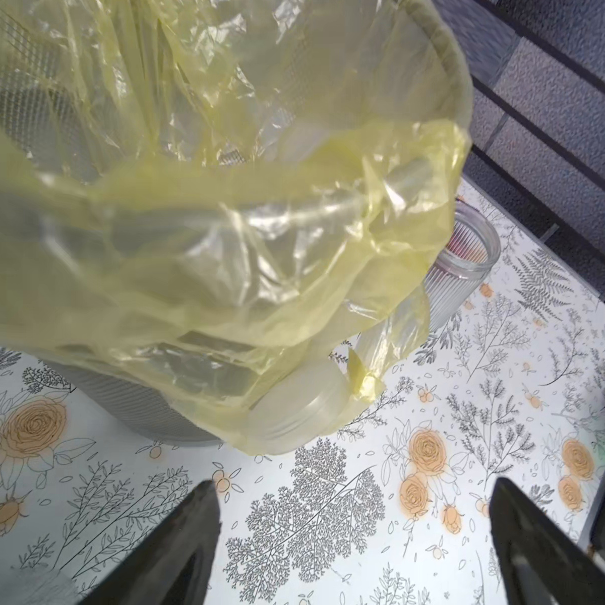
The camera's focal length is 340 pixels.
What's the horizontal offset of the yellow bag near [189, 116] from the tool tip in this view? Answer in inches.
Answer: Left by 4.1 inches.
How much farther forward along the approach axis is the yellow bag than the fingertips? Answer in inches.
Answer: 7.3 inches.
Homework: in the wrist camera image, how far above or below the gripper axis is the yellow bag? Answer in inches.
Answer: Up by 3.5 inches.
